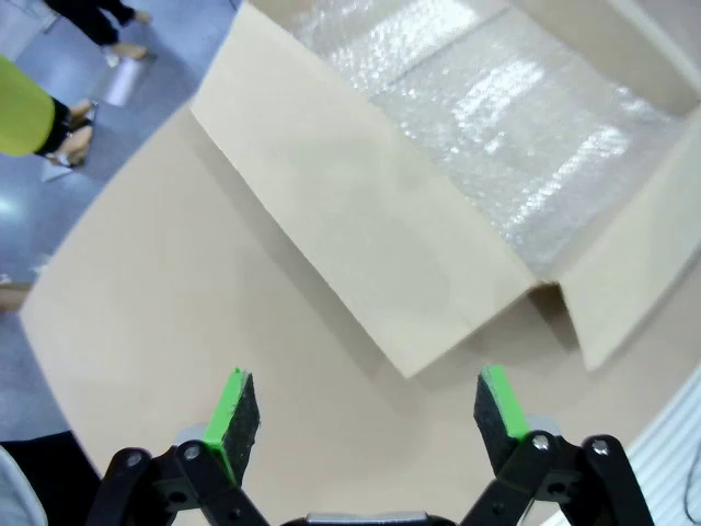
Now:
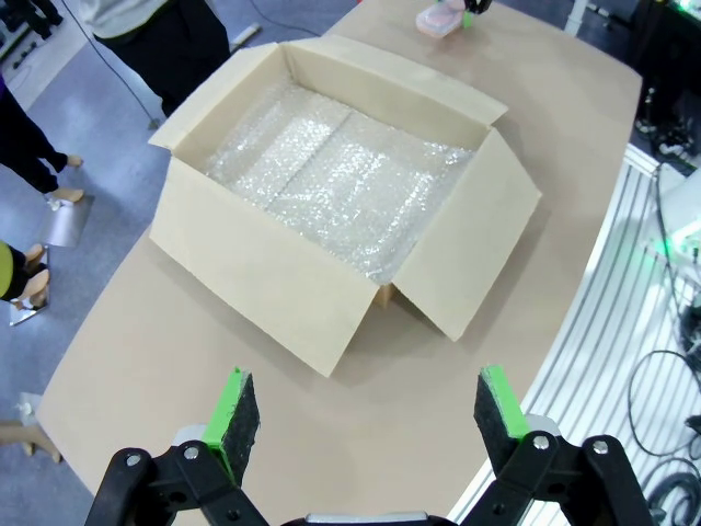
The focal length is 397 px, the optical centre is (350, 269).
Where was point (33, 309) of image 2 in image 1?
[69, 167]
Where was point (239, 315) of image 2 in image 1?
[296, 245]
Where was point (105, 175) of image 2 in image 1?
[173, 35]
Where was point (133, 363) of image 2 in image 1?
[137, 277]
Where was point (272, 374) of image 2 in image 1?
[325, 341]
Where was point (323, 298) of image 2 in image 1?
[440, 270]
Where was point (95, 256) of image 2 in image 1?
[146, 119]
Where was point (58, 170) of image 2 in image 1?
[122, 24]
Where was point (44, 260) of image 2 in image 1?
[90, 116]
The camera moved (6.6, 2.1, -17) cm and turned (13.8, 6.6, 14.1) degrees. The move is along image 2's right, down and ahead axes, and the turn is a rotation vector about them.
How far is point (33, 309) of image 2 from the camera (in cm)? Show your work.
Match in image 1: (69, 167)
Lens distortion: too large to triangulate
Estimated depth ~ 153.0 cm
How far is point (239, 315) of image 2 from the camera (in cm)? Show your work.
Match in image 1: (296, 245)
Lens distortion: small
With the camera's turn undone = (296, 245) rotated by (-13.8, -6.6, -14.1) degrees = (255, 362)
Parallax in y = 362 - 315 = 47 px
Pixels from centre = 362 - 269 = 93 px
Depth = (focal length * move down - pixels from centre * move ahead) / parallax = (397 * 2.1 - 93 * (-17)) / 47 = (833.7 - (-1581)) / 47 = 2414.7 / 47 = 51.4 cm
